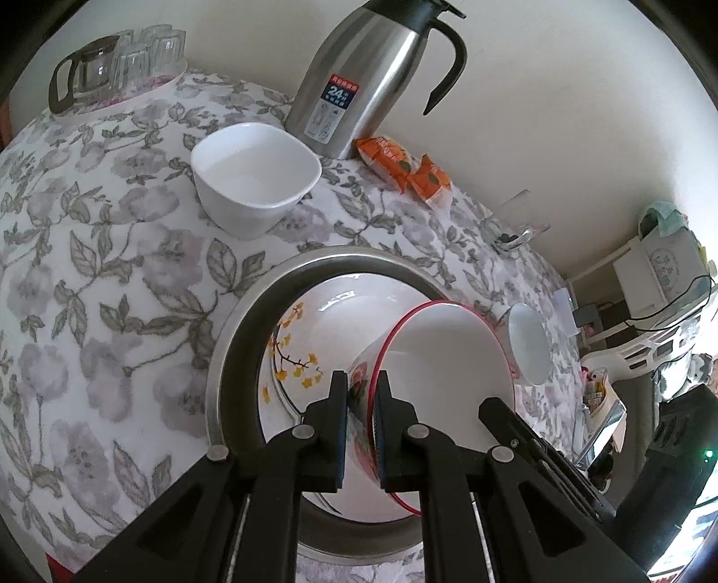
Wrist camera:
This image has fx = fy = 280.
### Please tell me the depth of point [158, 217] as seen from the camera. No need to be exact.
Approx. 20 cm.

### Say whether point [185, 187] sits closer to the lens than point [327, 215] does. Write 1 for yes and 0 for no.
1

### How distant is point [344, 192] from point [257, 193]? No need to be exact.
Approx. 11 cm.

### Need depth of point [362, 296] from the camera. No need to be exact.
Approx. 21 cm.

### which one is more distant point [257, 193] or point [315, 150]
Point [315, 150].

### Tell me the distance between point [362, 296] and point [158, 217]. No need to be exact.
Approx. 21 cm.

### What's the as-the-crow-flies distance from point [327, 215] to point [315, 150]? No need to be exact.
Approx. 12 cm.

